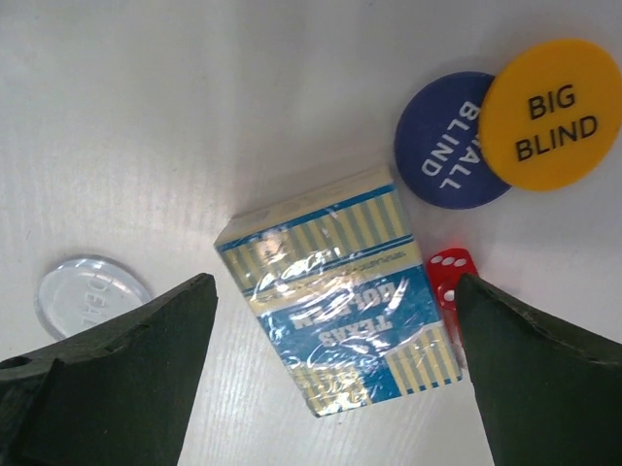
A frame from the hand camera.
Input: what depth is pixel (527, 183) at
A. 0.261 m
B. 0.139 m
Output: B.
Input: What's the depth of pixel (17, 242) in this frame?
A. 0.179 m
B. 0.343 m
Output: A.
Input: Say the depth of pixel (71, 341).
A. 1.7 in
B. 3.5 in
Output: B.
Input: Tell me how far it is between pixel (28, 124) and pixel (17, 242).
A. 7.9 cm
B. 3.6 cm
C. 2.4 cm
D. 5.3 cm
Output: D.
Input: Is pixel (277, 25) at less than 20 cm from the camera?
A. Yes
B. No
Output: A.
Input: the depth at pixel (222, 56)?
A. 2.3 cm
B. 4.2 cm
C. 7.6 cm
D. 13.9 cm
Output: D.
